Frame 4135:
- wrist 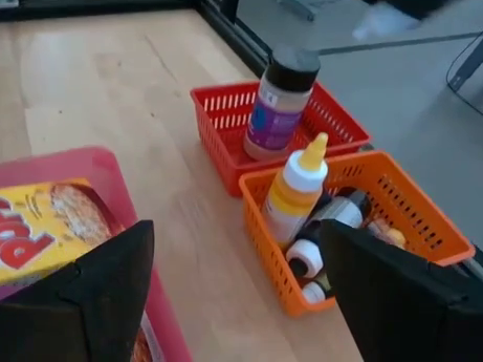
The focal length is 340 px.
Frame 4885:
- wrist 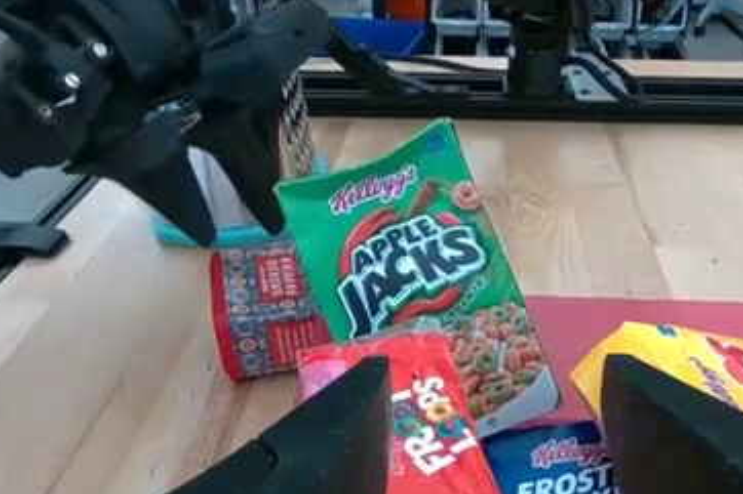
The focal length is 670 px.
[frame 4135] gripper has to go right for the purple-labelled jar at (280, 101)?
Yes.
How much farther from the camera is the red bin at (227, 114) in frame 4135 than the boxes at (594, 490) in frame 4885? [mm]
128
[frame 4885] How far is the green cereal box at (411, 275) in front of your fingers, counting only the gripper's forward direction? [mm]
138
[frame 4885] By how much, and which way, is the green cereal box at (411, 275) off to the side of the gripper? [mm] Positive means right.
-18
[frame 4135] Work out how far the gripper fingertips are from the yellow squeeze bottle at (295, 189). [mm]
133
